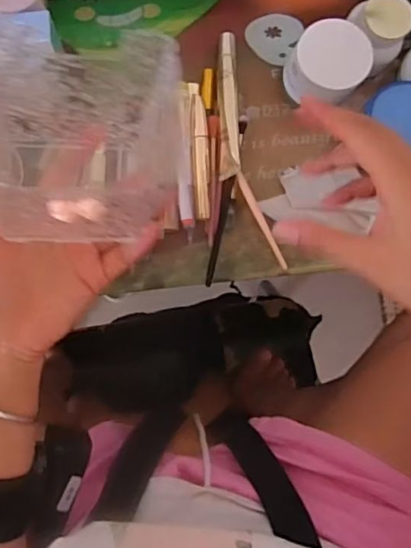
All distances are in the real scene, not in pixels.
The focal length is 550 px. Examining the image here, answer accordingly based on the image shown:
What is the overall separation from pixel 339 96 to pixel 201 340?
446mm

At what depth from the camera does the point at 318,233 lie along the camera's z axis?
1.078 ft

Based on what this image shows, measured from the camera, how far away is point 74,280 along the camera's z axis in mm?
360

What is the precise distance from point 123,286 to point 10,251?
0.596 feet

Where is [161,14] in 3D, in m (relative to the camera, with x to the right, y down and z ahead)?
(-0.043, -0.257, 0.515)

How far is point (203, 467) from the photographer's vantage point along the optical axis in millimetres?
449

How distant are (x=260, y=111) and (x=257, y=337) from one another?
38.9 centimetres

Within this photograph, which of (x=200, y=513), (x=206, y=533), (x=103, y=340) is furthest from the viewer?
(x=103, y=340)

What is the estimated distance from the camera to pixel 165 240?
1.652 feet

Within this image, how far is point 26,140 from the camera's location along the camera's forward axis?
1.115 ft

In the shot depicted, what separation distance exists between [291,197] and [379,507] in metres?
0.250

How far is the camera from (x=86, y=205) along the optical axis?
276 millimetres

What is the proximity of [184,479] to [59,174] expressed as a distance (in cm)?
24.5

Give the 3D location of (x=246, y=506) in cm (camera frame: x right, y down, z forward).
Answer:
(2.6, 16.0, 42.2)

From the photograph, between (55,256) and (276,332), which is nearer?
(55,256)

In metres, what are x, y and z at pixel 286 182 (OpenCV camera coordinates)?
(0.074, -0.086, 0.515)

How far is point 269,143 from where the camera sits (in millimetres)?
522

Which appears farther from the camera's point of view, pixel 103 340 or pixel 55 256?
pixel 103 340

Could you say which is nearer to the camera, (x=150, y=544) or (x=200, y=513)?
(x=150, y=544)

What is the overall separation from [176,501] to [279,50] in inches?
15.84

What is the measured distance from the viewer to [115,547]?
0.349 metres

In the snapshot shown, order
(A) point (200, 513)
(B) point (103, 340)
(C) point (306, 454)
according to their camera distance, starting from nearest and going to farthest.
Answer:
(A) point (200, 513), (C) point (306, 454), (B) point (103, 340)

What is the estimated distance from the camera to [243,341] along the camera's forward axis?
0.821 metres
